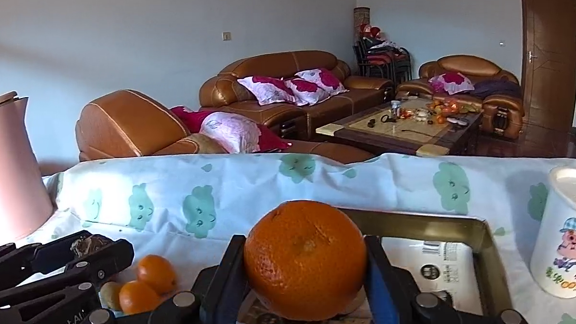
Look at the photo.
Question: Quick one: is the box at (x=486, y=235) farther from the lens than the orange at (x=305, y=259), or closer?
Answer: farther

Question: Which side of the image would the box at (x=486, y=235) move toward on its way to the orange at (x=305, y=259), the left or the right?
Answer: left

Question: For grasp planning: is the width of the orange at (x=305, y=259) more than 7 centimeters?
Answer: no

